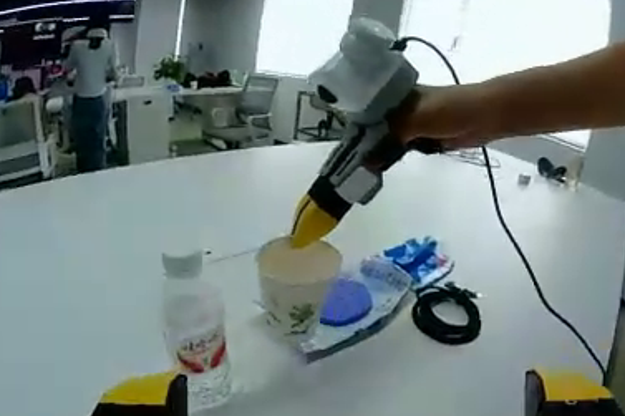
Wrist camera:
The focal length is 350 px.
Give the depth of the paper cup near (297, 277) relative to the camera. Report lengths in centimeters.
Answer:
about 27.5 centimeters
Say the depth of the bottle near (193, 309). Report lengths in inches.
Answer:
about 9.5 inches
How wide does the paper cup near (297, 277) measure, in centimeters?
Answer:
about 6.0 centimeters
